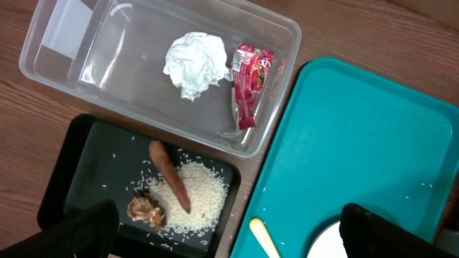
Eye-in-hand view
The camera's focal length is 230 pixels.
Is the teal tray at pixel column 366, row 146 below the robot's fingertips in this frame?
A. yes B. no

B.

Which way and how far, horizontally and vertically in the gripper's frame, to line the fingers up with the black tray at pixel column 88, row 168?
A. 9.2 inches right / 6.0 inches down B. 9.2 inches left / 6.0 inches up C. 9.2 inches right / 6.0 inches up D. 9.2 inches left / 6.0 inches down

D.

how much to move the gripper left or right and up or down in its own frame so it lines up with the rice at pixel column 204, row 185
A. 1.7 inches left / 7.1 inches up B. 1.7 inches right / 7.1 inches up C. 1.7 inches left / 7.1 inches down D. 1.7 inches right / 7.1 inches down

C.

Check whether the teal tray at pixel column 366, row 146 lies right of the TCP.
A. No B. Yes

B.

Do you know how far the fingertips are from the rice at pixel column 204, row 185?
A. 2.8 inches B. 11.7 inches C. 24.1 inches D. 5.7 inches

B.

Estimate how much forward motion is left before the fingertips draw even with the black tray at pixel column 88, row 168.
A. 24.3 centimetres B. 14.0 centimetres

A.

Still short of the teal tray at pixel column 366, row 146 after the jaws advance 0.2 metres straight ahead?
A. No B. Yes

B.

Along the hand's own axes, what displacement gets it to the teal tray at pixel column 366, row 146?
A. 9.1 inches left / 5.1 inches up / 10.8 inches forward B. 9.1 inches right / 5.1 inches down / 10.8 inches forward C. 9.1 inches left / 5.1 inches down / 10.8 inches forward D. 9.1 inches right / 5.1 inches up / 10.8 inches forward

B.

